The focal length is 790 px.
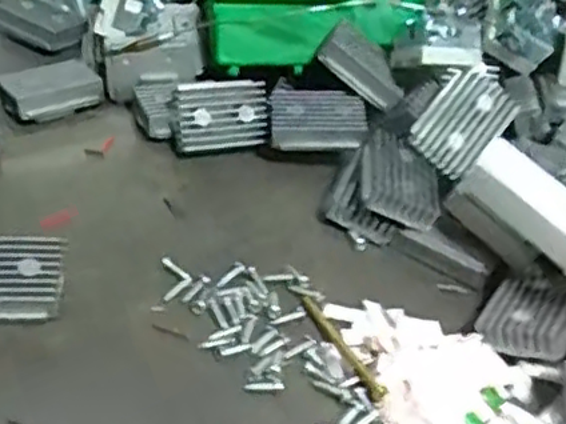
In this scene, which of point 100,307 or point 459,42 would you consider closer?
point 100,307

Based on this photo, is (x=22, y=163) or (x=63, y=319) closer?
(x=63, y=319)

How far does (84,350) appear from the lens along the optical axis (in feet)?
0.95

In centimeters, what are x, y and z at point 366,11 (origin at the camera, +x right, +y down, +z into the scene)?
(4.4, -10.5, 41.4)

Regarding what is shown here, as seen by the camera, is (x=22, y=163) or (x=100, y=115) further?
(x=100, y=115)

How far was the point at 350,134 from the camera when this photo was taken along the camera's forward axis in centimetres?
38.2

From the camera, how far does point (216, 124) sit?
1.258ft

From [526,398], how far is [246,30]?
222mm

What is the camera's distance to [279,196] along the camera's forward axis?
0.38 m

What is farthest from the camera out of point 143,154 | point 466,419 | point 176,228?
point 143,154

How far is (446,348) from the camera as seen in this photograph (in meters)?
0.31

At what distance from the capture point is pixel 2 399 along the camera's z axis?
0.882ft

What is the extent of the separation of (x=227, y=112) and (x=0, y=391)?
0.571 ft

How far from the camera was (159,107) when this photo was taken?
38.8cm

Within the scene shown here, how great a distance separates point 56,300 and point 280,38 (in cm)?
18.5

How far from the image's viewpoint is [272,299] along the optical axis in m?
0.32

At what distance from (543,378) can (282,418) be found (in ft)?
0.35

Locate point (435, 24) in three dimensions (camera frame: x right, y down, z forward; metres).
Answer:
(0.071, -0.087, 0.368)

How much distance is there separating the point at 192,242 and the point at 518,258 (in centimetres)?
14.2

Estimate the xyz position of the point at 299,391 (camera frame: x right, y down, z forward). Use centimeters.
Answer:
(0.6, 6.6, 29.2)

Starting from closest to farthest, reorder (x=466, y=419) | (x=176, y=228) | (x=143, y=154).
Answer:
1. (x=466, y=419)
2. (x=176, y=228)
3. (x=143, y=154)

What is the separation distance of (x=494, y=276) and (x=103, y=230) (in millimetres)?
170

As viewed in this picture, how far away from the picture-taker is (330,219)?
0.36 metres
